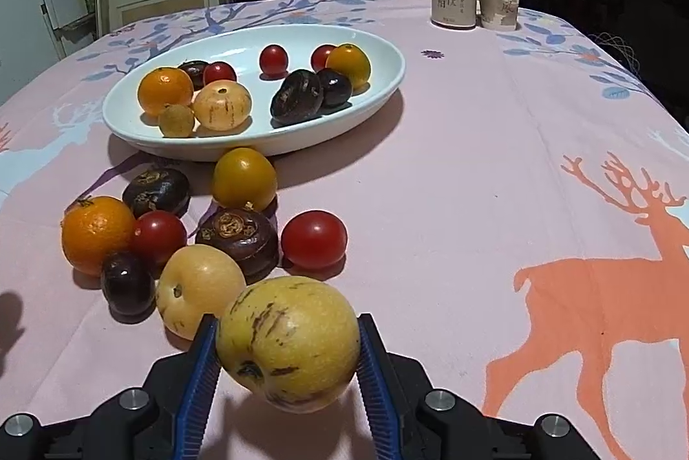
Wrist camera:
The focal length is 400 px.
(1) Width of the pale fruit at (287, 336) please.
Solution: around 0.038 metres
(2) In this picture, how far from the camera is the dark purple fruit at (126, 284)?
Solution: around 0.175 metres
